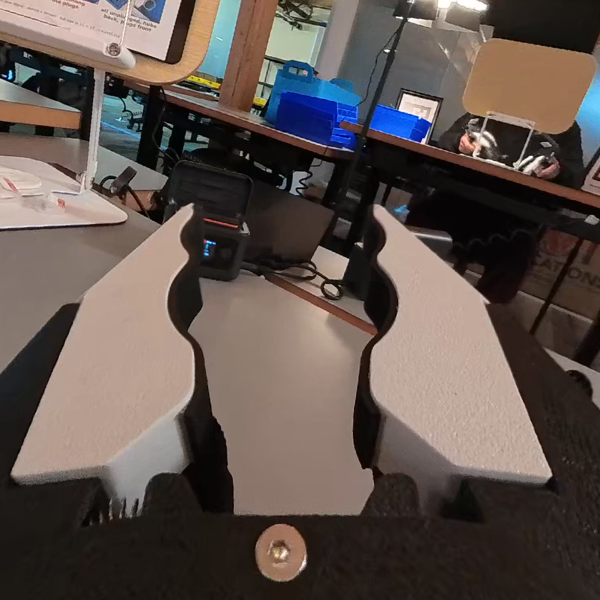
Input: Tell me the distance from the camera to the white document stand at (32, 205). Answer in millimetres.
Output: 415
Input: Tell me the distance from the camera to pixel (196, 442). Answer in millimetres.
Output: 78
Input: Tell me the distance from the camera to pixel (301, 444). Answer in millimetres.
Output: 251
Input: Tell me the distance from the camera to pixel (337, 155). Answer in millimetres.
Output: 1724
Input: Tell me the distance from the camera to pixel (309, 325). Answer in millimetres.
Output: 378
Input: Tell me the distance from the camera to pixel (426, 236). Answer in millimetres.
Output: 428
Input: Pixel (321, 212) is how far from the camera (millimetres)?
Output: 531
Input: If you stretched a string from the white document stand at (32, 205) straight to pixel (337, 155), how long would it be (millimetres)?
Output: 1462
